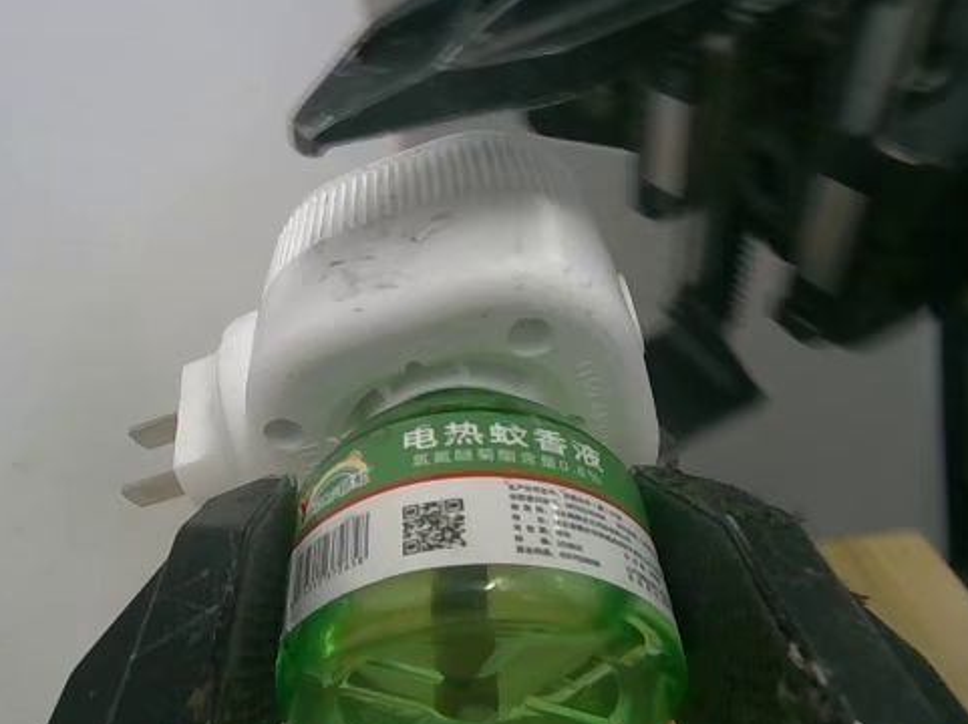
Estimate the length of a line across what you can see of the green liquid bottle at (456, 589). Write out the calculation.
Physical size ≈ 3.5 cm
Edges: (290, 589), (663, 589)
Size in pixels = 663 - 290 = 373 px
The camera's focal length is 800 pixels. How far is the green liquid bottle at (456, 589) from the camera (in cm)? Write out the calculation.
Distance = focal length · physical size / size in pixels = 800 · 3.5 / 373 = 7.5 cm
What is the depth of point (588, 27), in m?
0.091
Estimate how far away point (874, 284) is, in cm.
12.1
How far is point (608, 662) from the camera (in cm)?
7.2
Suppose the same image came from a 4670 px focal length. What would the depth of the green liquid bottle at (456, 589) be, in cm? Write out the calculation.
Distance = focal length · physical size / size in pixels = 4670 · 3.5 / 373 = 43.8 cm
